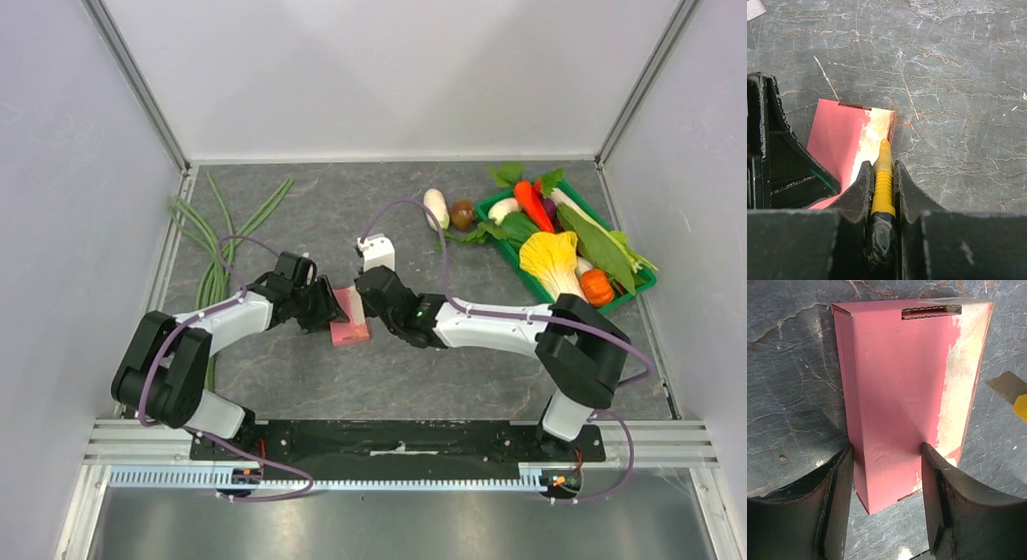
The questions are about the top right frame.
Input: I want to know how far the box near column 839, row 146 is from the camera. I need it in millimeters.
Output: 225 millimeters.
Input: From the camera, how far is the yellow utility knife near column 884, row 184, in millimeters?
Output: 112 millimeters.
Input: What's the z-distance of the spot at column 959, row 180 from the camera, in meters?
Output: 0.235 meters.
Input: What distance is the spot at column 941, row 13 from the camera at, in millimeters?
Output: 265 millimeters.
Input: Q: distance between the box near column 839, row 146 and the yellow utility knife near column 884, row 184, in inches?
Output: 4.8 inches.
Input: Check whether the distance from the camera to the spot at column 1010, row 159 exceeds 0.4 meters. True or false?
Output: False.
